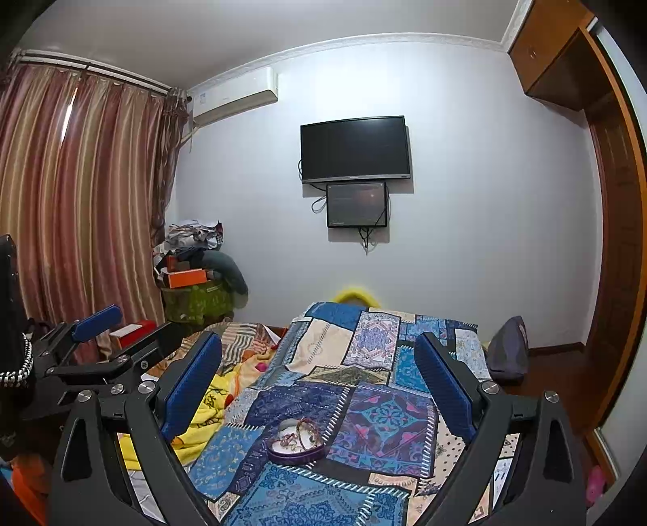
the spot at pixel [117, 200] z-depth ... 4.7 ft
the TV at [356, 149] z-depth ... 4.9 ft
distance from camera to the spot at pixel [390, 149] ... 4.7 ft
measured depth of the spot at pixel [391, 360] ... 2.6 ft
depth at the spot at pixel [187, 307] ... 5.4 ft
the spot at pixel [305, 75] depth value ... 5.1 ft
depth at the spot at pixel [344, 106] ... 5.0 ft
